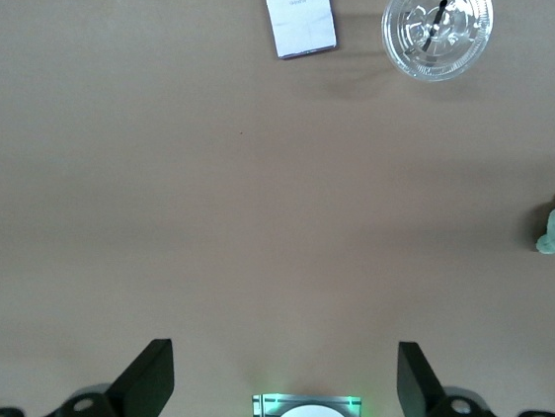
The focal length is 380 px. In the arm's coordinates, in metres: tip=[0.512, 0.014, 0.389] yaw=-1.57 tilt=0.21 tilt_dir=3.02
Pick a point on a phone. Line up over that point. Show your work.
Phone: at (300, 14)
Where the gripper would land: (310, 165)
Gap right in the picture ≈ -0.009 m
Gap up in the picture ≈ 0.190 m
Picture right, in the arm's axes = (cos(yaw), sin(yaw)) = (cos(-1.57), sin(-1.57)) = (0.001, -1.000)
Picture up, in the arm's axes = (-sin(yaw), cos(yaw)) = (1.000, 0.001)
Move = gap right · picture right + gap up · picture up = -0.009 · (0.001, -1.000) + 0.190 · (1.000, 0.001) = (0.190, 0.009) m
Target = tip + move = (0.512, 0.014) + (0.190, 0.009) = (0.702, 0.023) m
Length of the move = √(0.190² + 0.009²) = 0.190 m
Lined up already (within 0.02 m)? 0.190 ≥ 0.02, so no
